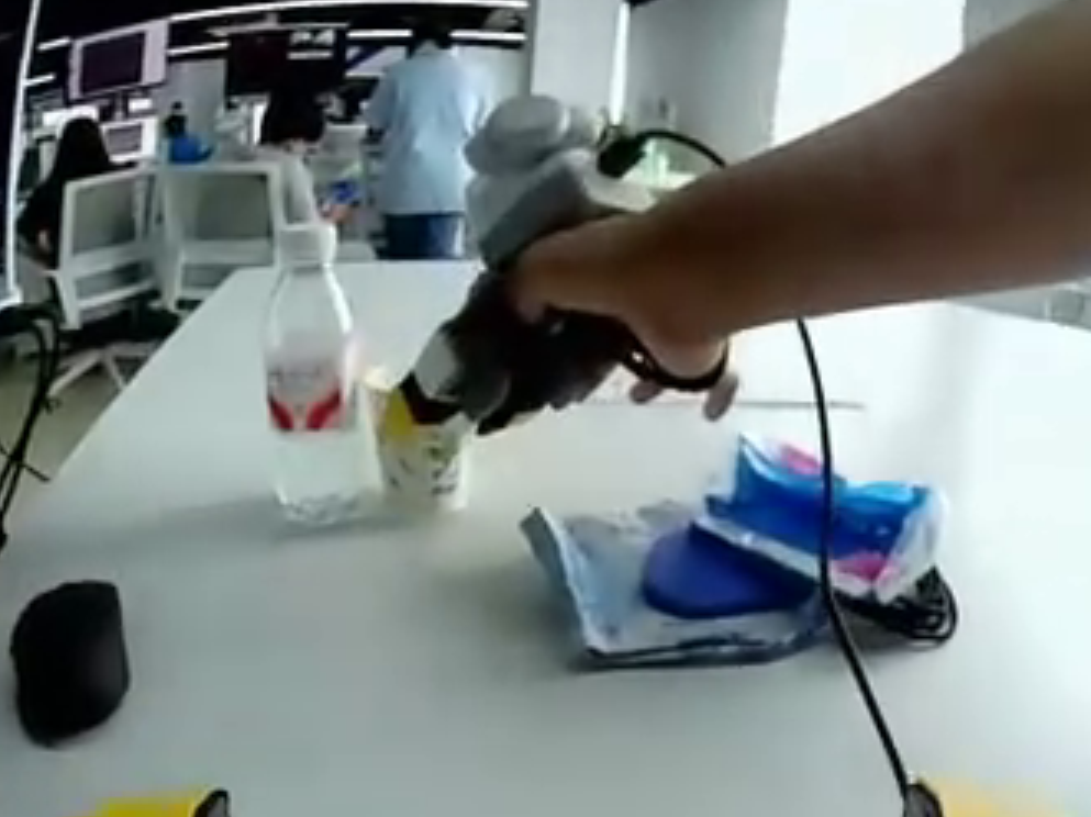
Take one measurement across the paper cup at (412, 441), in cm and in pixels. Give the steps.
True size ~ 5.7 cm
Edge pixels: (376, 447), (473, 432)
Size in pixels = sqrt((473 - 376)**2 + (447 - 432)**2) = 98 px
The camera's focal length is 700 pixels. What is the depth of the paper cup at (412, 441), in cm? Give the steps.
Distance = focal length * true size / size in pixels = 700 * 5.7 / 98 = 40.7 cm
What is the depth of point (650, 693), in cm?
31.2
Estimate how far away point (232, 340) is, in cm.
70.9
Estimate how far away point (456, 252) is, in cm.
275.9
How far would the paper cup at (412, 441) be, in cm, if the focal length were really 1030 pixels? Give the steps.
Distance = focal length * true size / size in pixels = 1030 * 5.7 / 98 = 59.9 cm
